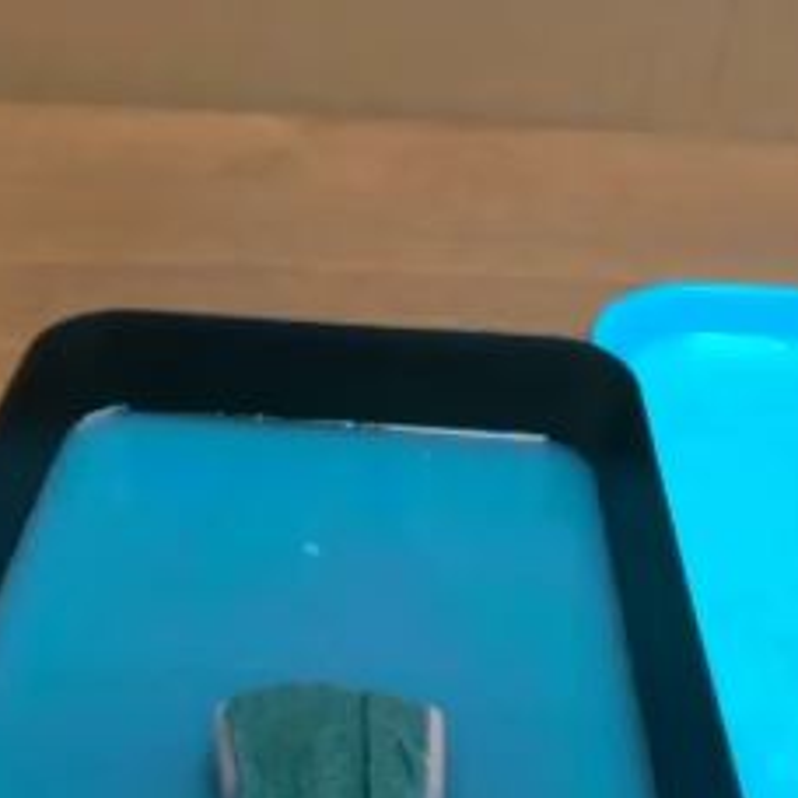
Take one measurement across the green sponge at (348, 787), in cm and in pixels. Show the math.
True size: about 4.7 cm
Edge pixels: (222, 787), (439, 787)
Apparent size = 439 - 222 = 217 px
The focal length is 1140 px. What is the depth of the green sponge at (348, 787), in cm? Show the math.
Depth = focal length * true size / apparent size = 1140 * 4.7 / 217 = 24.7 cm
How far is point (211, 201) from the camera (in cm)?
52.5
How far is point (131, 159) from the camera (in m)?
0.559
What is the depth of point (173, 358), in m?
0.369
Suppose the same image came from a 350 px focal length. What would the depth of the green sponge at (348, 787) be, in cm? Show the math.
Depth = focal length * true size / apparent size = 350 * 4.7 / 217 = 7.6 cm
